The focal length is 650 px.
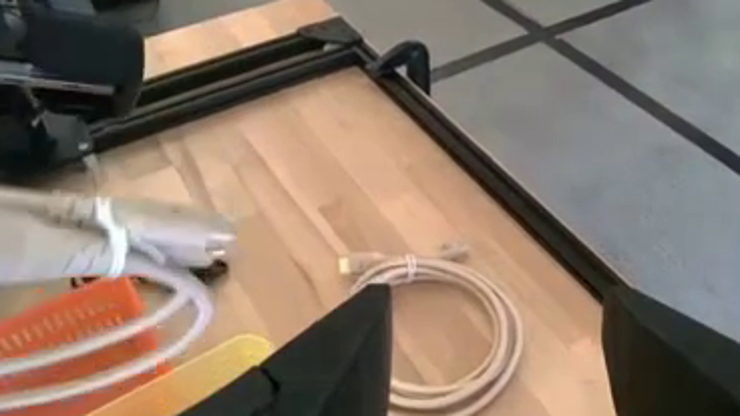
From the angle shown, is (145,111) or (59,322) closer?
(59,322)

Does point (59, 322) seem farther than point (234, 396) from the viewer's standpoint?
Yes

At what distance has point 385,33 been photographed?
2.44m

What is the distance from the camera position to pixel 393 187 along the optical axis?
2.093ft

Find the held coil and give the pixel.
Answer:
(5, 278)

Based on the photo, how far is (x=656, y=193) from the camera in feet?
5.80

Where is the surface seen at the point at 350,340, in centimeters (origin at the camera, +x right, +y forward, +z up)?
(-0.2, 8.3, -1.7)

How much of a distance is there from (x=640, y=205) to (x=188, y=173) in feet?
4.65

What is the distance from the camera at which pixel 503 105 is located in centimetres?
209.2

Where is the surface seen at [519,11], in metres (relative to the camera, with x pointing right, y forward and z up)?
(0.596, 2.526, 0.780)

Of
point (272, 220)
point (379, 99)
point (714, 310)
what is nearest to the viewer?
point (272, 220)

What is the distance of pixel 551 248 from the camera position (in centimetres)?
56.6

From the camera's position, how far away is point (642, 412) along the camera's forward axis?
0.285ft

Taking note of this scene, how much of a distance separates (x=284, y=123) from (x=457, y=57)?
1.69m

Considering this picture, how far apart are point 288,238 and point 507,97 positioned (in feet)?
5.42

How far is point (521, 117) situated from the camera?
2045mm

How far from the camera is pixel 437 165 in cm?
65.7

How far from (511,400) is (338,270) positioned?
0.610 feet
